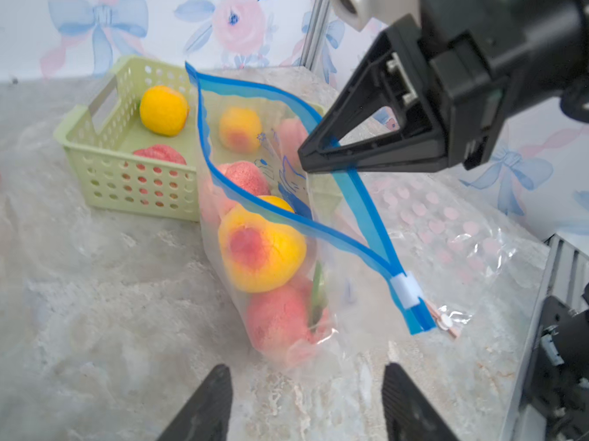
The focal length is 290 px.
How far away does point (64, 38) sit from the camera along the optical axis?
0.47 meters

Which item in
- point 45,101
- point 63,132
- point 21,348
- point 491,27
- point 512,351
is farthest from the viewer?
point 45,101

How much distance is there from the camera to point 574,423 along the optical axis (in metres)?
0.30

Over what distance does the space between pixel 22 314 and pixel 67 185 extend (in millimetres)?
143

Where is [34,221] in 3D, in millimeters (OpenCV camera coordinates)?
(-254, 0, 302)

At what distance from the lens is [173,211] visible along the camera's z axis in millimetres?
335

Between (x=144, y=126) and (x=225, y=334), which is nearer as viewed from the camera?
(x=225, y=334)

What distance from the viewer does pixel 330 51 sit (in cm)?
77.9

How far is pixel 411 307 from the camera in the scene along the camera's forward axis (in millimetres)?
132

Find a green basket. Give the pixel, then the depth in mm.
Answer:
[101, 155], 278 mm

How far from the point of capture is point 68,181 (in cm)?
34.4

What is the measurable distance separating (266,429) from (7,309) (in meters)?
0.23

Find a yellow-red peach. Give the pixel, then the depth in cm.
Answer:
(258, 250), 17.8 cm

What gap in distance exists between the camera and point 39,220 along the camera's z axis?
0.30 metres

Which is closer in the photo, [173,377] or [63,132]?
[173,377]

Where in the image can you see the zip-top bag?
(331, 232)

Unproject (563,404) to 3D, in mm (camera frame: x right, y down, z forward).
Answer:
(291, 186, 307)

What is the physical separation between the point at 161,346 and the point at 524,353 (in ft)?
1.35

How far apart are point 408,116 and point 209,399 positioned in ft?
0.44

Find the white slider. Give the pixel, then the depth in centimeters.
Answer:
[408,289], 13.4 centimeters

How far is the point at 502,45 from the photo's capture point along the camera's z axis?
95mm
